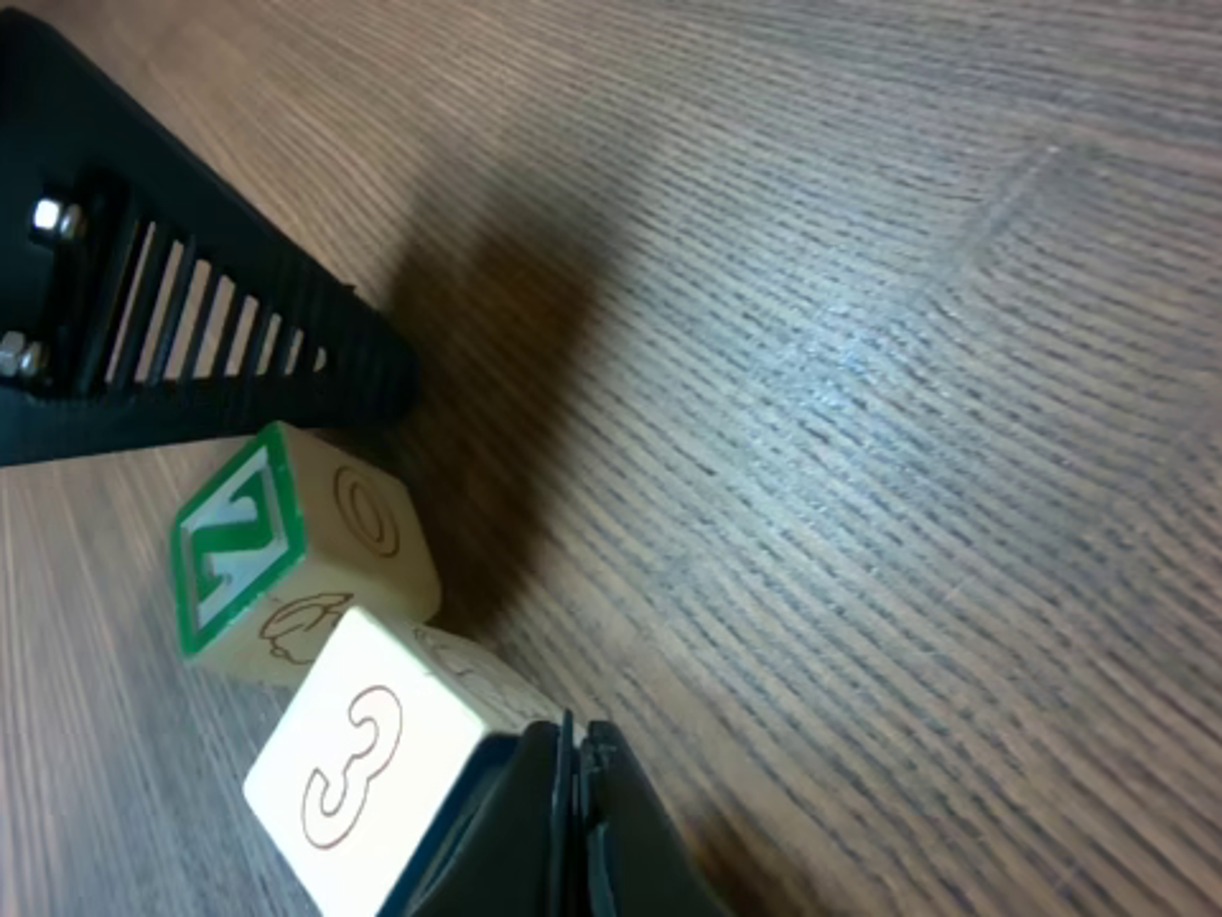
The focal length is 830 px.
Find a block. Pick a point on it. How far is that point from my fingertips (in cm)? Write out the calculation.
Where the fingertips would meet: at (573, 759), depth: about 9.5 cm
Block: at (296, 536), depth: about 11.9 cm
Ahead = object depth - fingertip depth = 11.9 - 9.5 = 2.4 cm
Right of the fingertips: about -4.0 cm
Down from the fingertips: about -2.3 cm
Straight-line distance = sqrt(ahead^2 + right^2 + down^2) = sqrt(2.4^2 + (-4.0)^2 + (-2.3)^2) = 5.2 cm
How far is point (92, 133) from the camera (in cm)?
11.7
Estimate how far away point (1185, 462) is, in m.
0.087
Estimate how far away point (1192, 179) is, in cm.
9.6
